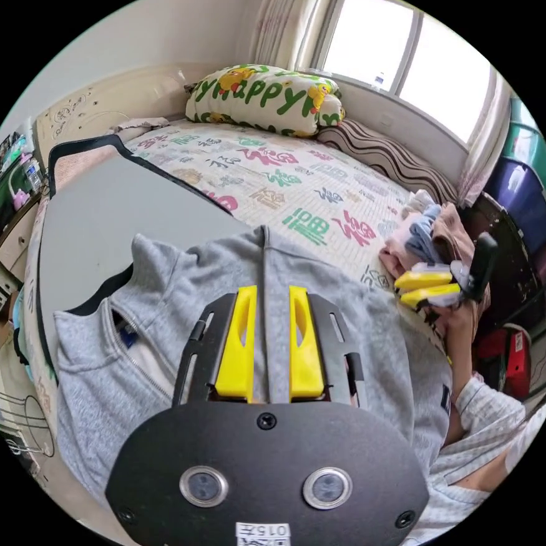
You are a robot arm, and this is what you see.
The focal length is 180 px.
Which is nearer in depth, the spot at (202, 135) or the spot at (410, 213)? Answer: spot at (410, 213)
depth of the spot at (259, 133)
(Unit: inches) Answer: 34.4
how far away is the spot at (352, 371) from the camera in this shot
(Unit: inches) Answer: 2.5
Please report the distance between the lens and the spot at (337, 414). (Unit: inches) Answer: 1.7
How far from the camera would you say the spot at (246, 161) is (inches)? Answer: 21.9
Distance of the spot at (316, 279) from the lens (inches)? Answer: 11.2
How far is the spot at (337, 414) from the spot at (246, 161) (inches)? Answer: 27.1
